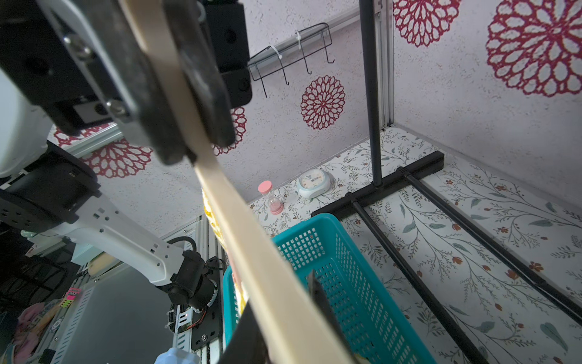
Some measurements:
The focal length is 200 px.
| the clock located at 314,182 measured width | 4.3 in |
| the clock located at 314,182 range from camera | 25.6 in |
